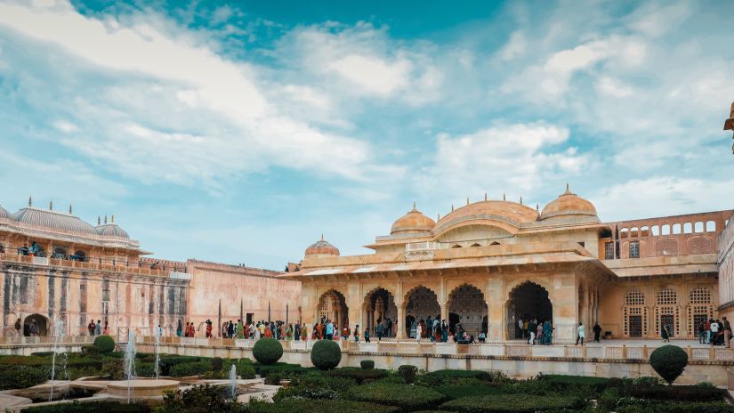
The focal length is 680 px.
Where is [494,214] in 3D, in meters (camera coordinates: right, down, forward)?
(6.33, 0.42, 33.91)

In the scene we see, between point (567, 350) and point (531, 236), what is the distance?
13821mm

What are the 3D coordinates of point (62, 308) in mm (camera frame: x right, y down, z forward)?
(-15351, 5139, 34406)

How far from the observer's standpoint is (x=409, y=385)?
1714cm

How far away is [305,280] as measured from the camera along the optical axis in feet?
107

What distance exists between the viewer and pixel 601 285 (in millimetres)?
32344

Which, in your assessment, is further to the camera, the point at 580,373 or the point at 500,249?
the point at 500,249

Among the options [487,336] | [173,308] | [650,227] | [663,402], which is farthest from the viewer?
[173,308]

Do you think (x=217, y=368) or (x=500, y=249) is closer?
(x=217, y=368)

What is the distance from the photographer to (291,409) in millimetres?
13344

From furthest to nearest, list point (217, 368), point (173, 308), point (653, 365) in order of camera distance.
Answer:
point (173, 308) > point (217, 368) > point (653, 365)

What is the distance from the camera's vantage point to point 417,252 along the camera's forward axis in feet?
99.2

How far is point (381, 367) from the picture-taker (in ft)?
75.9

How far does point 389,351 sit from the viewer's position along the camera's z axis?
76.0 feet

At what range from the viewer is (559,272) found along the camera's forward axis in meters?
25.8

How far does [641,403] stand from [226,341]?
54.3 ft

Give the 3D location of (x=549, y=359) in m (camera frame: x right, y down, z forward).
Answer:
(5.45, 4.56, 20.39)

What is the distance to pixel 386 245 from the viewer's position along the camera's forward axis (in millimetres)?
38062

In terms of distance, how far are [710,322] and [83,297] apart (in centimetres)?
2933

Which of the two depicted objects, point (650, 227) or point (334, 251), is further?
point (334, 251)

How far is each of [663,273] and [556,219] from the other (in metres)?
5.50

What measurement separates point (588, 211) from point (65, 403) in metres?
26.6

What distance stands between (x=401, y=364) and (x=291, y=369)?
3.90 meters
